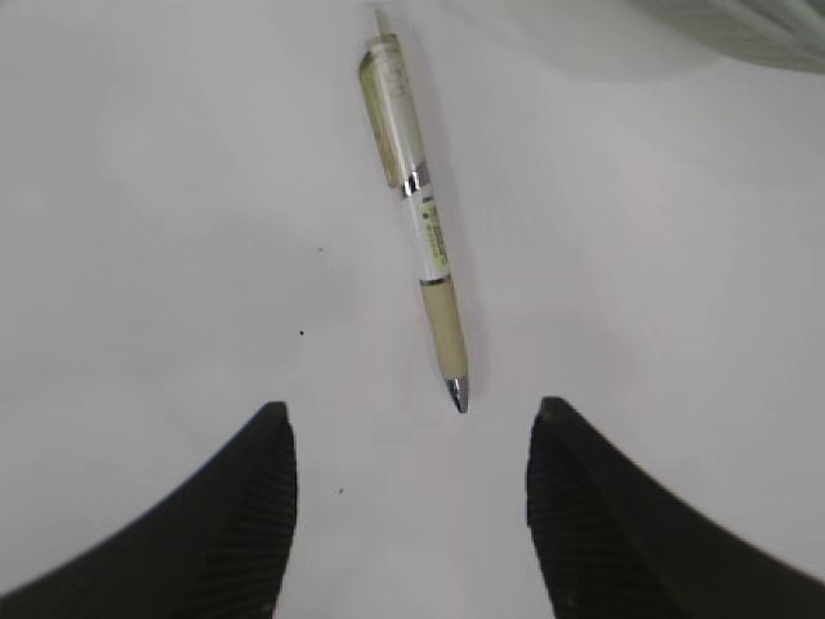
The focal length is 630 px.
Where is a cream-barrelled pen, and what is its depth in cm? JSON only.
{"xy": [382, 71], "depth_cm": 20.9}
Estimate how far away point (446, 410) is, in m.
0.251
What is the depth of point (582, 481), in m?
0.089
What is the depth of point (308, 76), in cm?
21.9
